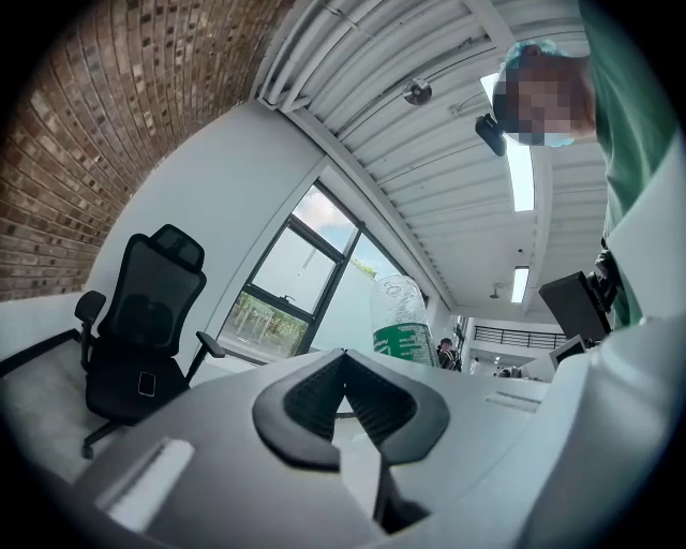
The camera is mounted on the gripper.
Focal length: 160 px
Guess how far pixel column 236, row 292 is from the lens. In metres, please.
Approximately 1.10 m
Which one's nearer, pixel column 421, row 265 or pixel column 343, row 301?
Pixel column 343, row 301
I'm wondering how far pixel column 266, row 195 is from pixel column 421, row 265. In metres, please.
Approximately 2.67 m
